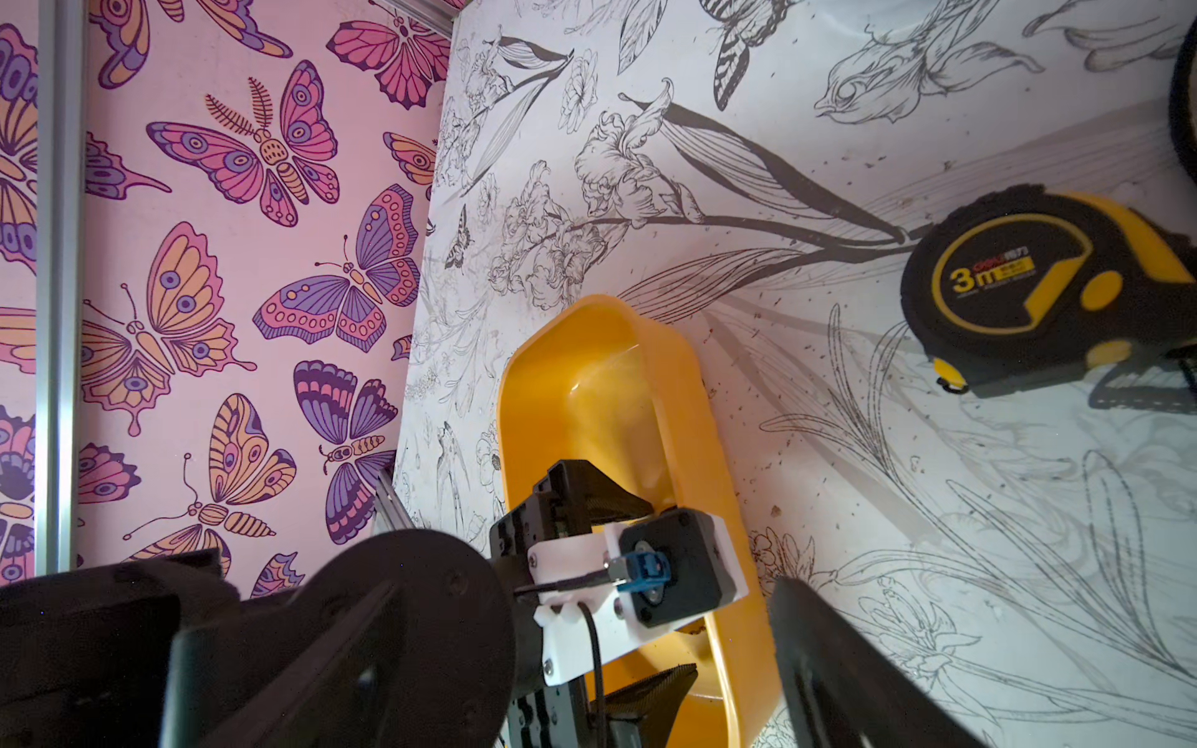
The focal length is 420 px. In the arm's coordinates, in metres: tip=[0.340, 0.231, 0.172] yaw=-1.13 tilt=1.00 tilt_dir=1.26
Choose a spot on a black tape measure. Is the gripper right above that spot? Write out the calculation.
Black tape measure: pixel (1049, 287)
Spot straight below the gripper: (847, 517)
Gap right in the picture ≈ 0.076 m
Gap up in the picture ≈ 0.079 m
Picture right, in the arm's axes = (cos(yaw), sin(yaw)) = (cos(-1.13), sin(-1.13)) = (0.427, -0.904)
Picture up, in the arm's axes = (-sin(yaw), cos(yaw)) = (0.904, 0.427)
Move = gap right * picture right + gap up * picture up = 0.076 * (0.427, -0.904) + 0.079 * (0.904, 0.427) = (0.104, -0.035) m
New position = tip + move = (0.340, 0.231) + (0.104, -0.035) = (0.444, 0.196) m
Length of the move = sqrt(0.104^2 + (-0.035)^2) = 0.110 m
Lined up (within 0.02 m)? 0.110 >= 0.02, so no
